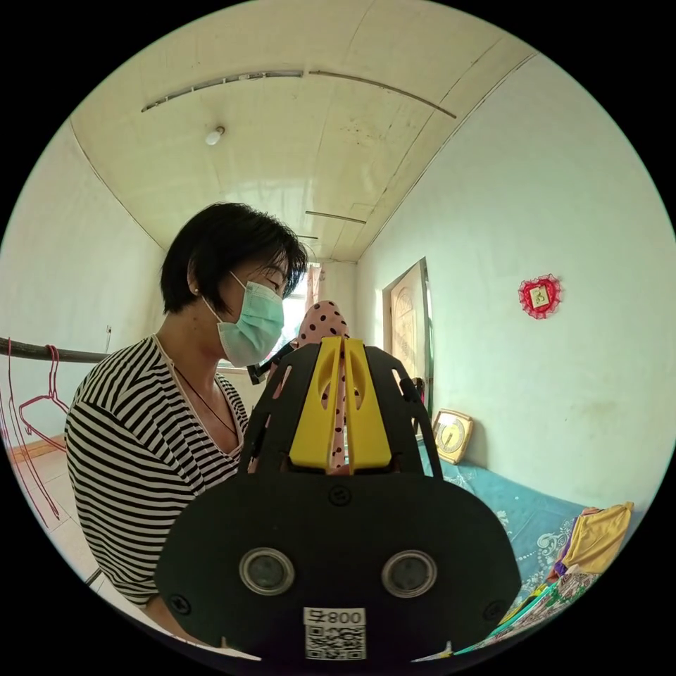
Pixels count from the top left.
- Please tell me the depth of the spot at pixel (417,236) as seen from the camera. Roughly is fine. Write numbers in words.
- One hundred ninety centimetres
- Please tell me the depth of the spot at pixel (339,173) as seen from the camera. Roughly is fine. Write numbers in words.
- One hundred sixty-nine centimetres
- Please tell me the depth of the spot at pixel (429,363) as seen from the camera. Roughly is fine. Write numbers in words.
- One hundred seventy-five centimetres
- Please tell me the depth of the spot at pixel (432,302) as seen from the camera. Roughly is fine. Write numbers in words.
- One hundred seventy-four centimetres
- Please tell me the depth of the spot at pixel (455,332) as seen from the camera. Roughly is fine. Write numbers in words.
- One hundred forty-four centimetres
- Please tell me the depth of the spot at pixel (284,198) as seen from the camera. Roughly is fine. Write numbers in words.
- Two hundred nine centimetres
- The spot at pixel (339,173) from the spot at pixel (404,276), distance? Roughly is fine. Write numbers in words.
- One hundred forty-three centimetres
- What distance separates the spot at pixel (404,276) from the camera? Roughly is fine. Write numbers in words.
- Two hundred twenty-six centimetres
